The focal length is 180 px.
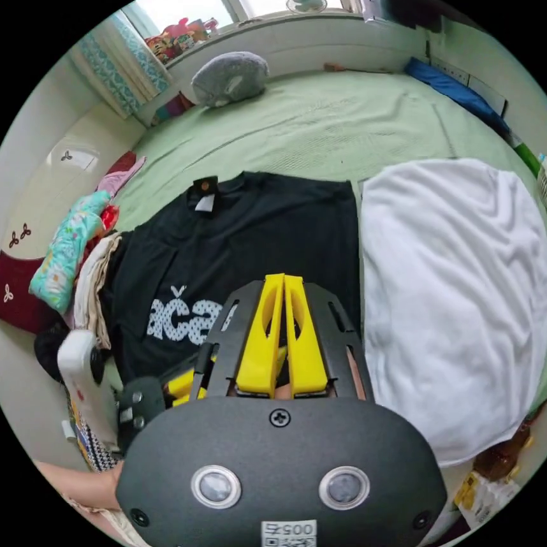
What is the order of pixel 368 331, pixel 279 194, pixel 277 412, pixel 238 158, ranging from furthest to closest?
pixel 238 158, pixel 279 194, pixel 368 331, pixel 277 412

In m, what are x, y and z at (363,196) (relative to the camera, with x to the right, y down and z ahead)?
(0.112, -0.099, 0.195)

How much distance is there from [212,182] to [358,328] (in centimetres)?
33.7

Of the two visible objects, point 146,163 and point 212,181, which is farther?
point 146,163

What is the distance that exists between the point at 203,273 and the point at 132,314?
0.688ft

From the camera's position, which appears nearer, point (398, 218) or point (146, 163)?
point (398, 218)

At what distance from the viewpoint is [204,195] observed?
0.312 meters

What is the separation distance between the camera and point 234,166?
35.5 centimetres

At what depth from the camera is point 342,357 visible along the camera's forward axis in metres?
0.064

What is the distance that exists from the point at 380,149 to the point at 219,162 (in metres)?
0.365

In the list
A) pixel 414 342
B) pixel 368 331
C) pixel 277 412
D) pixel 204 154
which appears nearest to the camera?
pixel 277 412

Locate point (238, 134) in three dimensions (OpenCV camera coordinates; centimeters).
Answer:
(-11.1, -41.1, 43.3)

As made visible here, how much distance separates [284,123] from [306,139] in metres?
0.158

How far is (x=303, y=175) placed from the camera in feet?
0.934

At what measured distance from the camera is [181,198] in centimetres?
36.3

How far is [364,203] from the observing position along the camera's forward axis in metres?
0.191

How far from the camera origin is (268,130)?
39.4cm

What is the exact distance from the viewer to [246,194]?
0.304 meters

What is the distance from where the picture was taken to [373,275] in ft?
0.504

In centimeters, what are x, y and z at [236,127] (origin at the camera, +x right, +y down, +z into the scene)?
(-13.1, -48.3, 47.0)

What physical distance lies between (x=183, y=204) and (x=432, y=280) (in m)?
0.437

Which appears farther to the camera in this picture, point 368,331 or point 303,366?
point 368,331

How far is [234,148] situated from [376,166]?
34.5cm
